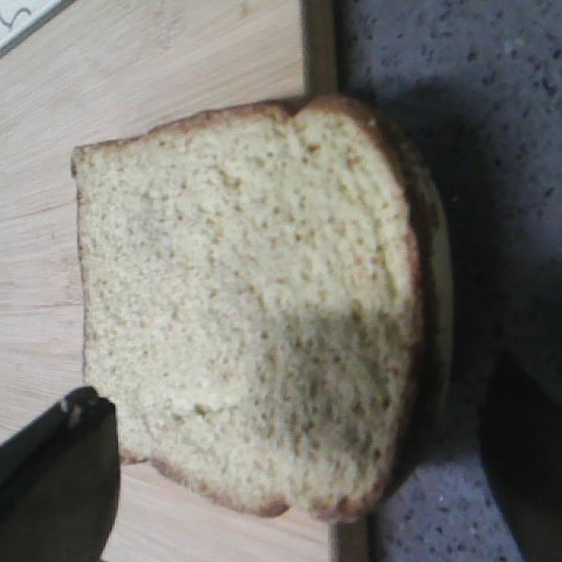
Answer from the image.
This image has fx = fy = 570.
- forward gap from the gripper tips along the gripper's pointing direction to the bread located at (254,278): 5 cm.
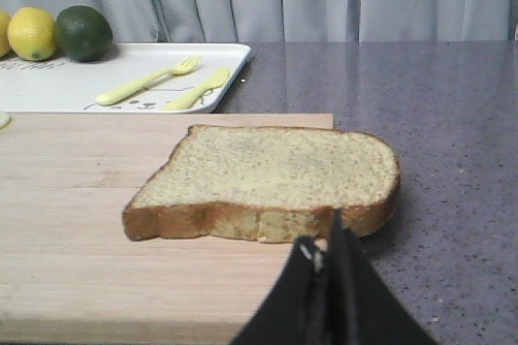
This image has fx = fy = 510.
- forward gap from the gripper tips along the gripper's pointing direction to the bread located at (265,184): 15 cm.
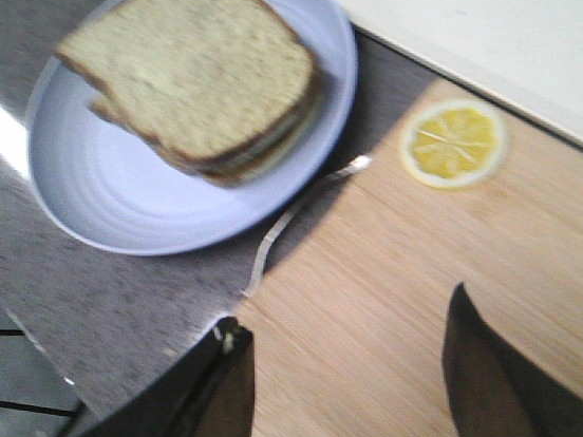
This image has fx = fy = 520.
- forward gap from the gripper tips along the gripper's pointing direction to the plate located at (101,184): 24 cm.
